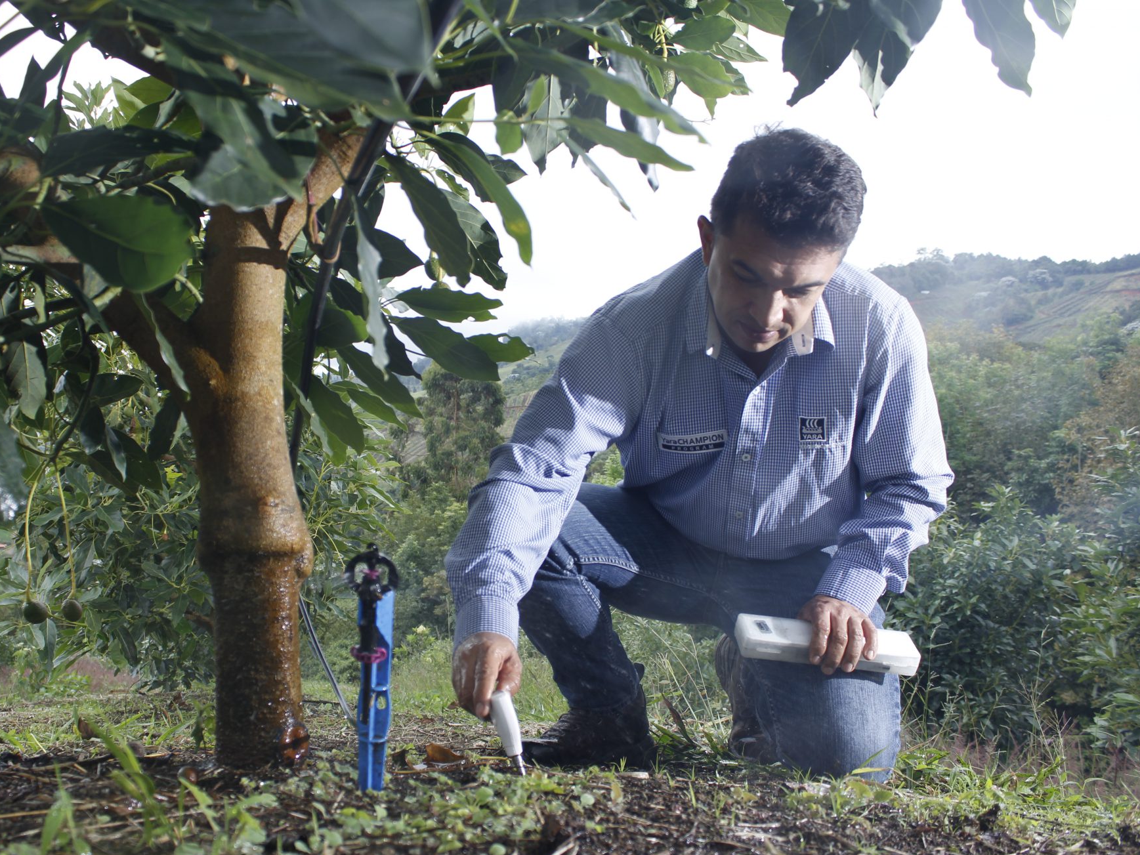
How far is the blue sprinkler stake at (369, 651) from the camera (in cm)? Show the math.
Opposite edges: (372, 543), (372, 789)
Real size ≈ 28.7 cm
Size in the image = 789 - 543 = 246 px
Focal length ≈ 870 px
Depth = focal length * real size / size in the image = 870 * 28.7 / 246 = 101.5 cm
